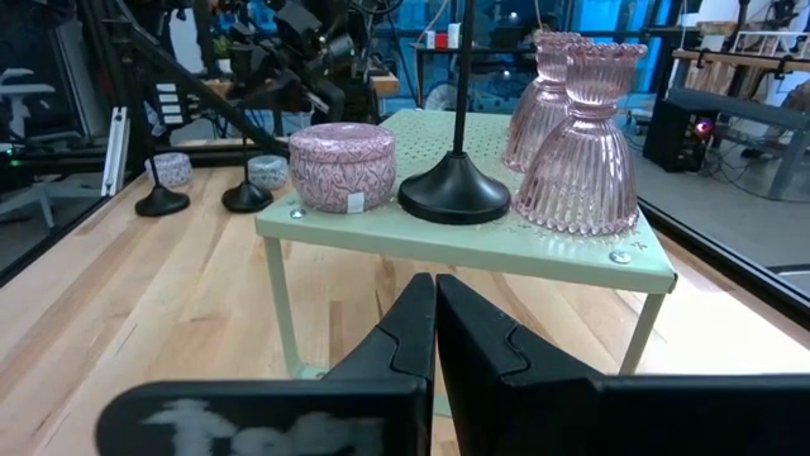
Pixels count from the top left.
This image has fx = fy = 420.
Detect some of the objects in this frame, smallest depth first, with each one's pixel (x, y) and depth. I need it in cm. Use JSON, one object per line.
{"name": "pink glass vase", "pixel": [580, 180], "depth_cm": 21.5}
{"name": "pink patterned round container", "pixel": [337, 167], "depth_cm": 21.9}
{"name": "black metal stand", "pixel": [454, 191], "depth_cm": 23.0}
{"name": "pink glass vase", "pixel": [543, 105], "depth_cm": 30.1}
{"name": "black metal stand", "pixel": [161, 202], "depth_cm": 55.4}
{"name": "black metal stand", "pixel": [244, 198], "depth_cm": 56.5}

